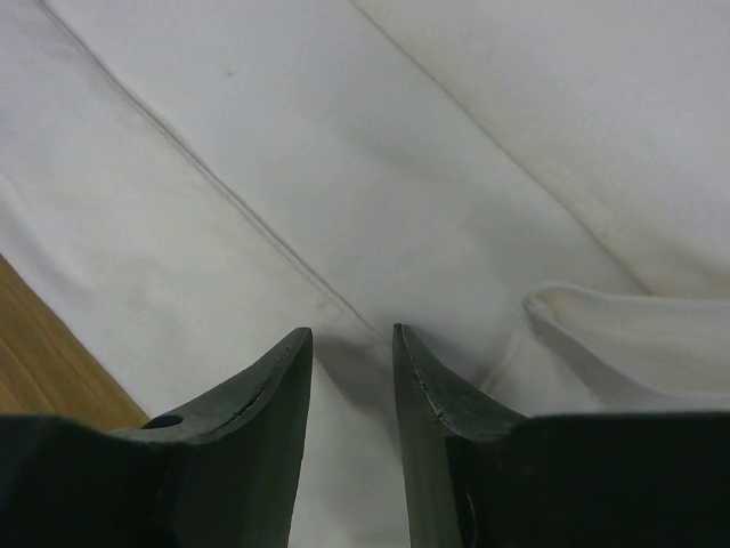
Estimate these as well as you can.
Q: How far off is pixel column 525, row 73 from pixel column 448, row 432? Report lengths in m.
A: 0.114 m
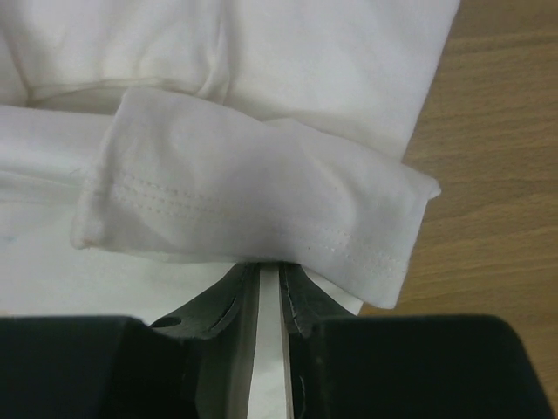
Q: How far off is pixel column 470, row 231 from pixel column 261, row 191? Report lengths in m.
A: 0.100 m
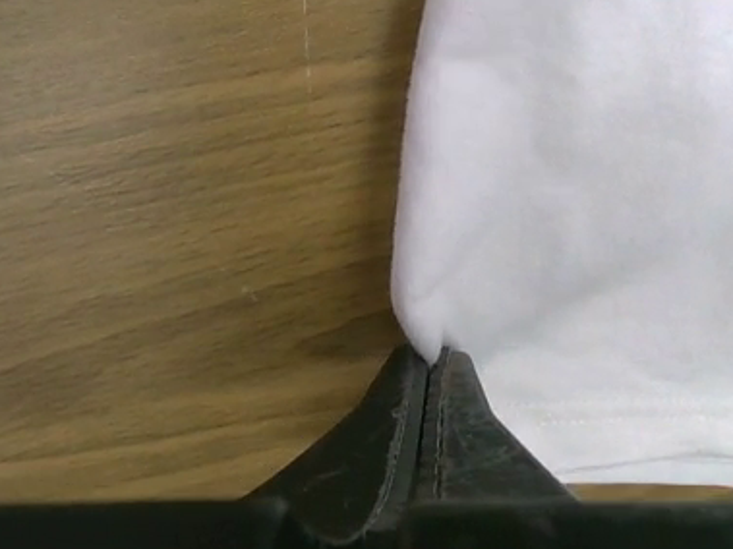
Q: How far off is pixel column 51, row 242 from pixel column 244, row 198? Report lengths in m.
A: 0.034 m
